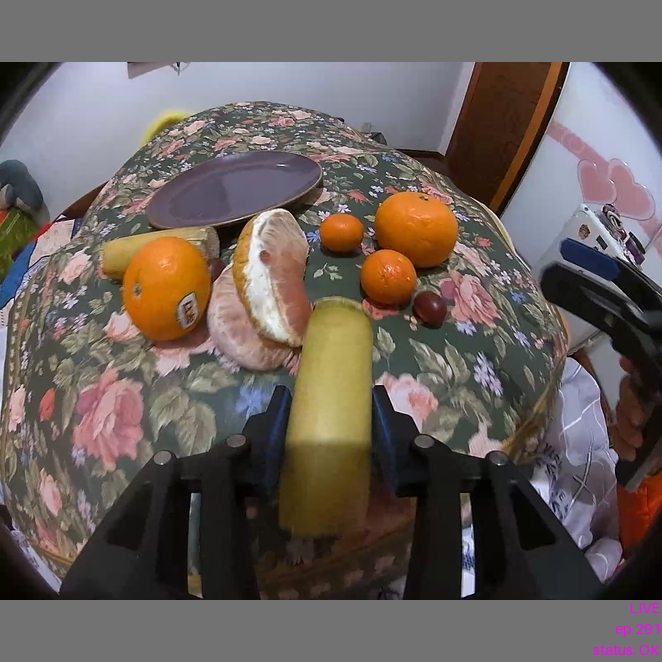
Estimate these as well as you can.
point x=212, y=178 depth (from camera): 245 mm
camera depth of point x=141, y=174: 259 mm
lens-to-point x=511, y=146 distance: 1108 mm
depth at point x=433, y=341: 148 mm
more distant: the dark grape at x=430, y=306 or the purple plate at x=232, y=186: The purple plate
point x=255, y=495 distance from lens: 61 mm
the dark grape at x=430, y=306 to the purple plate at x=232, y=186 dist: 238 mm
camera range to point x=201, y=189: 231 mm
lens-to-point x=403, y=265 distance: 151 mm
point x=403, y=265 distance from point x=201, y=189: 242 mm
